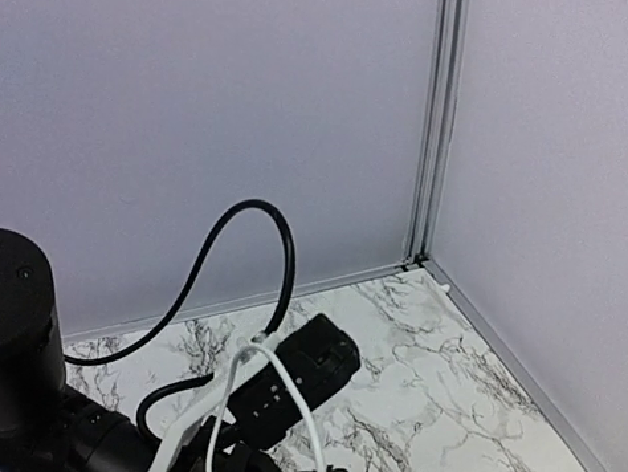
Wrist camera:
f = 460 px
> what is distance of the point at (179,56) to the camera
19.0 inches
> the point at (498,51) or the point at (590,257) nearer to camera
the point at (590,257)
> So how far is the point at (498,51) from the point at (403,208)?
11.7 inches
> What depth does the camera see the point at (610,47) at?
13.7 inches
